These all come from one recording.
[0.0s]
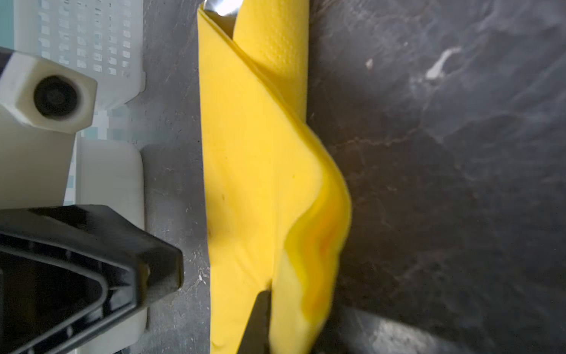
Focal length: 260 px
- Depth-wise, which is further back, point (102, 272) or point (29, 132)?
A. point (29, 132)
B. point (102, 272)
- A
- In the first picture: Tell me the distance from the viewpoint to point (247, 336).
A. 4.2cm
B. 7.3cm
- B
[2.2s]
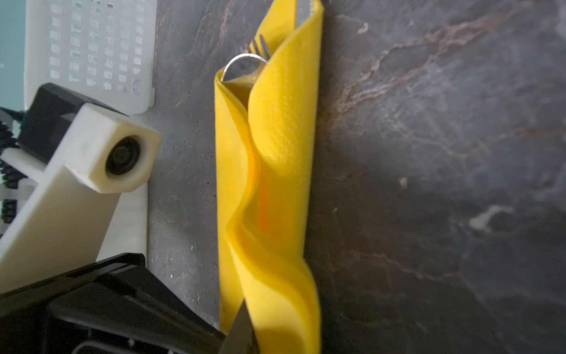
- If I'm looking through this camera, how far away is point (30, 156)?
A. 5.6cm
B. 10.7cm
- B
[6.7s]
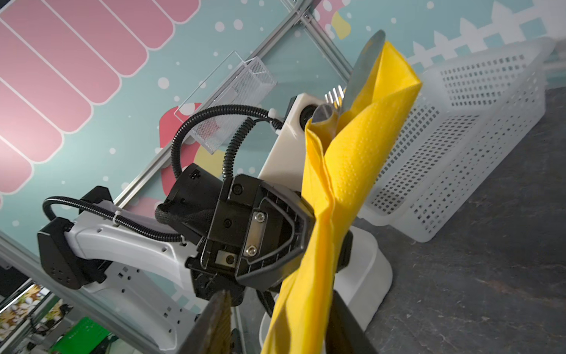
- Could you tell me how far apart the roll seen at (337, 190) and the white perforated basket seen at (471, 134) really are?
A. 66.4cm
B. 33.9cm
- B
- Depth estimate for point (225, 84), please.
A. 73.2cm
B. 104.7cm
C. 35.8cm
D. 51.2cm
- A
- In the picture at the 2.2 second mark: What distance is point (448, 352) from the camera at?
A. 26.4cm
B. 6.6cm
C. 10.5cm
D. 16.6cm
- B
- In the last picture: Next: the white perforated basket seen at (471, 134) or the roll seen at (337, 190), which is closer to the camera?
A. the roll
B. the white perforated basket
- A
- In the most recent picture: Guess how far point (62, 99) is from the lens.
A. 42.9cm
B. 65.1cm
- B
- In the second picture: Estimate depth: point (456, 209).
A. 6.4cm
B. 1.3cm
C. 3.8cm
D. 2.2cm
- A
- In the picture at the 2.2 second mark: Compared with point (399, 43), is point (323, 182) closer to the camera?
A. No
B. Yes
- A
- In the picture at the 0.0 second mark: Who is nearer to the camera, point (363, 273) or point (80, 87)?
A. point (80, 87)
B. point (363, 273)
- B
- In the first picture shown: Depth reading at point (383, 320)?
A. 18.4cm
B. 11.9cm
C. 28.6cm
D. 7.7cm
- D
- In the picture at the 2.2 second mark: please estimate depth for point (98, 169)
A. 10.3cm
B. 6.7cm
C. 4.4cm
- A
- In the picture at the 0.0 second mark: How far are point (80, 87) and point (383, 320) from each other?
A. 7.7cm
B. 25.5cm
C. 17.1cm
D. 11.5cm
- C
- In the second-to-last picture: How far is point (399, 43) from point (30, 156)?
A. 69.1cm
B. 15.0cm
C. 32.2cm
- B
